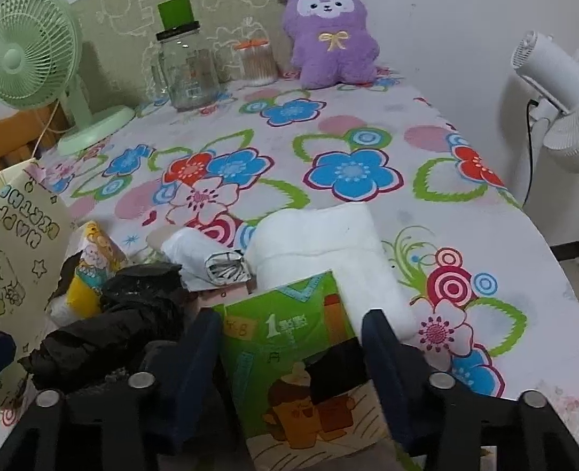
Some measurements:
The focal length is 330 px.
Question: Guess how far the surface at (342, 379) is from the lens. I need it in mm. Leave out the unit.
Answer: 109

Question: Looking at this photo, would you say the surface at (329, 344) is nearer to the camera than the surface at (185, 313)?
Answer: Yes

Question: Say whether the surface at (366, 466) is located less than 200 mm from the camera that shot this.
Answer: Yes

Question: Please determine how far apart the surface at (518, 300) and the surface at (329, 344) are. I need it in mm. Leave out the unit.
Answer: 120

